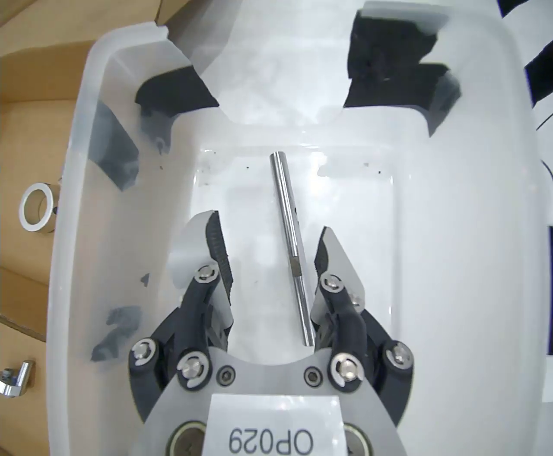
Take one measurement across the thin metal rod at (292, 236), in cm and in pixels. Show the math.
True size ≈ 16.0 cm
Endpoints: (277, 151), (312, 346)
Apparent size = √((312 − 277)² + (346 − 151)²) = 198 px
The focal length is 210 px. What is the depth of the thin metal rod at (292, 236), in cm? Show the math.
Distance = focal length × true size ÷ apparent size = 210 × 16.0 ÷ 198 = 17.0 cm
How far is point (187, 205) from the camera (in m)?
0.18
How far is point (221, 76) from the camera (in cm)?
19.2
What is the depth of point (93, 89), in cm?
9.6
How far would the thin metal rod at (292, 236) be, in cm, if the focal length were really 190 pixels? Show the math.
Distance = focal length × true size ÷ apparent size = 190 × 16.0 ÷ 198 = 15.4 cm
